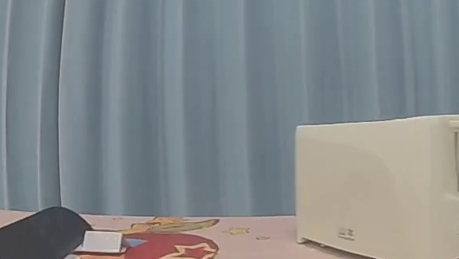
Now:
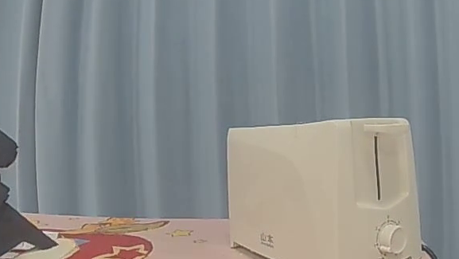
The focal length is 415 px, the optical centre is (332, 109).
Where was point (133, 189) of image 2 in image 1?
[159, 188]
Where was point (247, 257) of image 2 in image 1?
[320, 251]
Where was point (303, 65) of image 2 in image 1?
[332, 65]
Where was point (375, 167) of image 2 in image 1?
[455, 161]
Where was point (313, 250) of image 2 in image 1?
[402, 241]
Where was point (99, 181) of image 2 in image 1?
[124, 180]
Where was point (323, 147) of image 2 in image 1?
[412, 142]
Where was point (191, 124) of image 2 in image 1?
[219, 123]
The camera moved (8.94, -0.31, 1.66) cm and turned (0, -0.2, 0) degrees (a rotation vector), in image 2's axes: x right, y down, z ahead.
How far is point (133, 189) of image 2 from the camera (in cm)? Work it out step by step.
In image 1: (159, 188)
Lens distortion: too large to triangulate
Depth ≈ 124.8 cm
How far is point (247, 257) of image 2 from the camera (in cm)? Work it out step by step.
In image 1: (320, 251)
Lens distortion: too large to triangulate
Depth ≈ 48.0 cm
